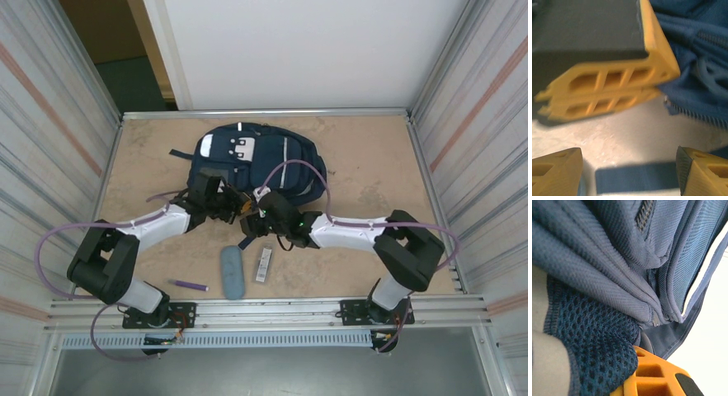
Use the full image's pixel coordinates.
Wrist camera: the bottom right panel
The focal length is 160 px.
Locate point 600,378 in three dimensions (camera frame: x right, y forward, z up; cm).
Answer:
(-0.9, 5.0, -2.6)

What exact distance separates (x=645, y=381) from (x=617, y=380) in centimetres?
1.1

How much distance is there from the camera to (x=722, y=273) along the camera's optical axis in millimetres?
698

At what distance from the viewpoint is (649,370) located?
0.073 metres

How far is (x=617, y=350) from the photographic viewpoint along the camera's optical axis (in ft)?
0.198

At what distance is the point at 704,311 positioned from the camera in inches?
26.69

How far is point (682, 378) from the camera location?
0.061 meters

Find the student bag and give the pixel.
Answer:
(594,281)

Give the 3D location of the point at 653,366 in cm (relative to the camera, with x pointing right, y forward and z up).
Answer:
(1.0, 7.2, -3.1)

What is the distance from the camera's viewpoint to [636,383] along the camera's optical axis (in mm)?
59

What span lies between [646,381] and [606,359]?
0.018 metres

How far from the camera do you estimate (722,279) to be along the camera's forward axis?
2.264 feet

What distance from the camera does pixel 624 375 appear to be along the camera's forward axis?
5.7 cm
